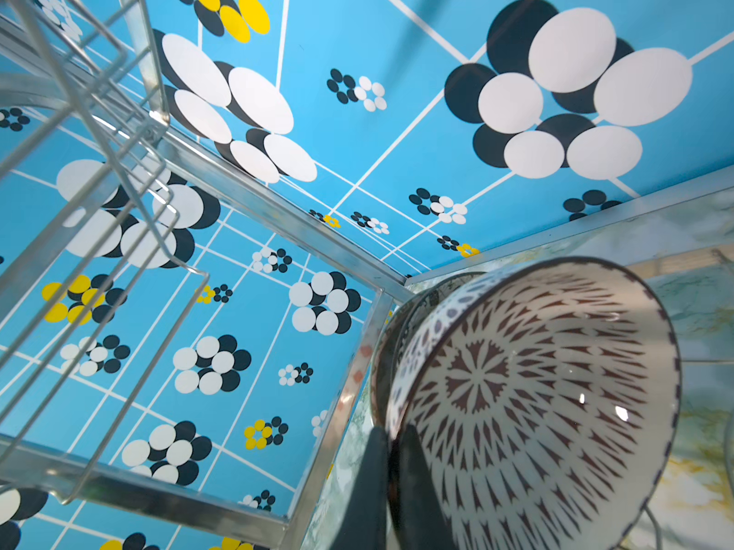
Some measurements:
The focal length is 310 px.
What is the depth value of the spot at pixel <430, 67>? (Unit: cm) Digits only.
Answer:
26.5
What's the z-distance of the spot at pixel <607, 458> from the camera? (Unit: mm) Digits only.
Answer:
123
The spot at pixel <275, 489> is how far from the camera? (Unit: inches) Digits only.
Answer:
22.4
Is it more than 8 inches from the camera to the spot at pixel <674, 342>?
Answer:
No.
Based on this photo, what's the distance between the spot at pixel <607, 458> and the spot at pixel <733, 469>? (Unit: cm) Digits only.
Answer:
8.2
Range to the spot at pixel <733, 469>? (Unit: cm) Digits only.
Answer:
14.1
